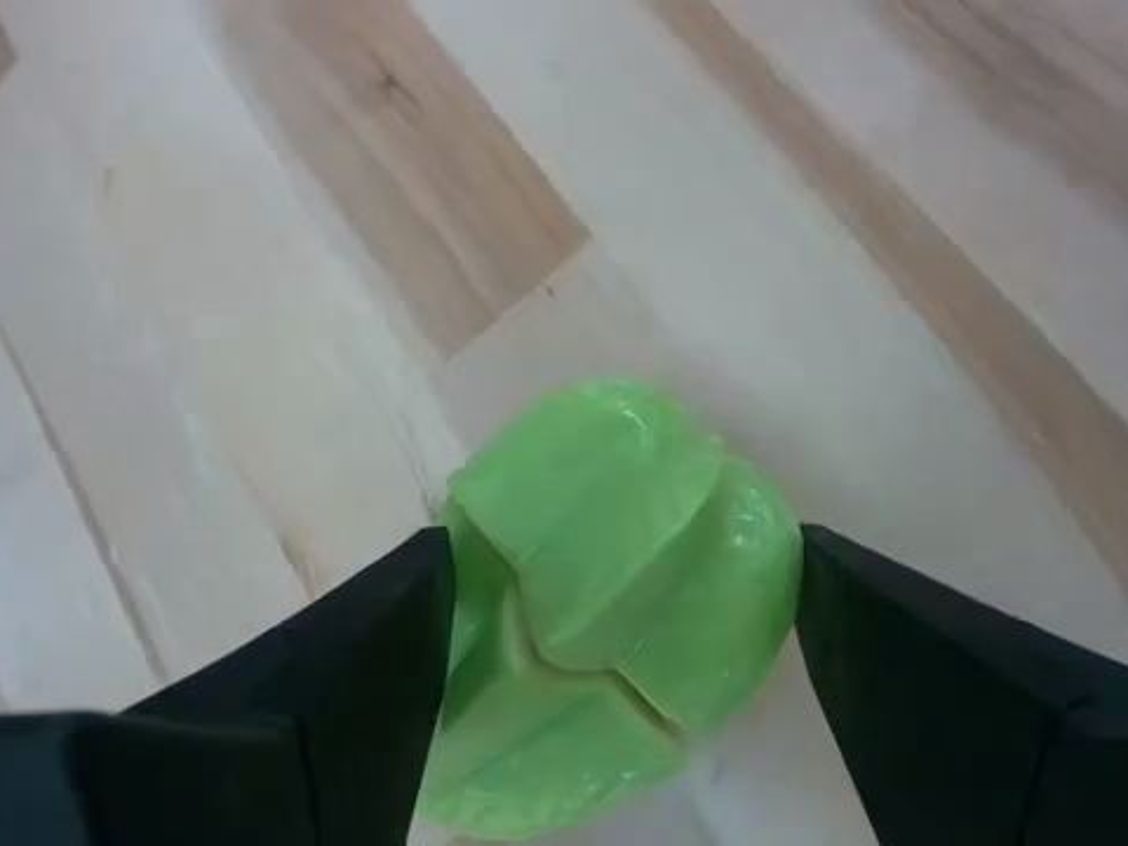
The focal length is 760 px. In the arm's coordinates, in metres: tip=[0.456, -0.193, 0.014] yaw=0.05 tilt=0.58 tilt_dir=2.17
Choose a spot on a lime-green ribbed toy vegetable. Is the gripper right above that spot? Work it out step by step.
Lime-green ribbed toy vegetable: pixel (626, 539)
Going straight down, the gripper lands at: (618, 563)
Gap right in the picture ~ 0.002 m
Gap up in the picture ~ 0.003 m
Picture right, in the arm's axes = (cos(yaw), sin(yaw)) = (cos(0.05), sin(0.05)) = (0.999, 0.050)
Picture up, in the arm's axes = (-sin(yaw), cos(yaw)) = (-0.050, 0.999)
Move = gap right * picture right + gap up * picture up = 0.002 * (0.999, 0.050) + 0.003 * (-0.050, 0.999) = (0.002, 0.003) m
New position = tip + move = (0.456, -0.193) + (0.002, 0.003) = (0.458, -0.190) m
Distance to move = sqrt(0.002**2 + 0.003**2) = 0.004 m
Lined up (within 0.02 m)? 0.004 < 0.02, so yes
